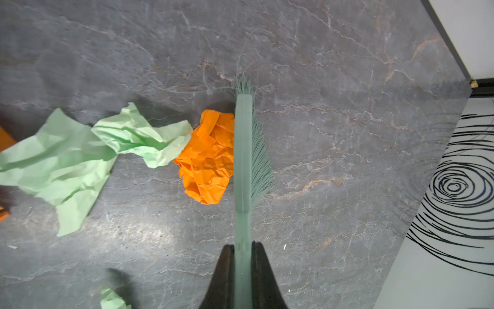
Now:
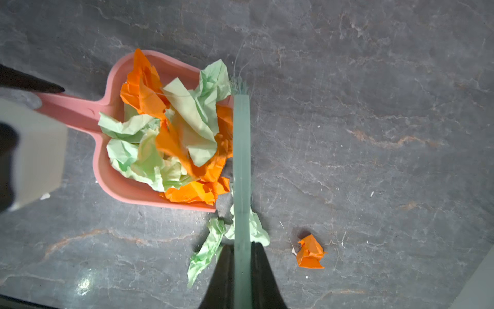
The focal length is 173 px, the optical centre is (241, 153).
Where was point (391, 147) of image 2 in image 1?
[297, 196]
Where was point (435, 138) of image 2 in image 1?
[340, 174]
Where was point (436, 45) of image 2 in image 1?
[326, 84]
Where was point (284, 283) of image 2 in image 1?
out of view
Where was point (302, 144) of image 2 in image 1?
[186, 226]
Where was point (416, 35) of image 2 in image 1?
[302, 76]
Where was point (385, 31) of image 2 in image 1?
[266, 77]
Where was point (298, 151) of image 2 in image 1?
[182, 235]
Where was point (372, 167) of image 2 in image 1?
[279, 222]
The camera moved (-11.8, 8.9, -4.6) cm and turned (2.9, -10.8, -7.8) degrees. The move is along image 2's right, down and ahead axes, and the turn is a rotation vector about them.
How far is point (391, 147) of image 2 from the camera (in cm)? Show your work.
In image 1: (297, 196)
Lens distortion: small
Without the rotation = (297, 196) rotated by (-2.9, 10.8, 7.8) degrees = (329, 220)
Shift in y = 220 - 147 = 73 px
Pixels from centre = 220 - 153 = 67 px
Depth = (focal length * move down - pixels from centre * move ahead) / shift = (173 * 8.9 - 67 * (-4.6)) / 73 = (1539.7 - (-308.2)) / 73 = 1847.9 / 73 = 25.3 cm
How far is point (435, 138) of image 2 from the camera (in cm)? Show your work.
In image 1: (340, 174)
Lens distortion: small
Without the rotation = (340, 174) rotated by (-2.9, 10.8, 7.8) degrees = (385, 204)
Shift in y = 204 - 138 = 66 px
Pixels from centre = 204 - 153 = 51 px
Depth = (focal length * move down - pixels from centre * move ahead) / shift = (173 * 8.9 - 51 * (-4.6)) / 66 = (1539.7 - (-234.6)) / 66 = 1774.3 / 66 = 26.9 cm
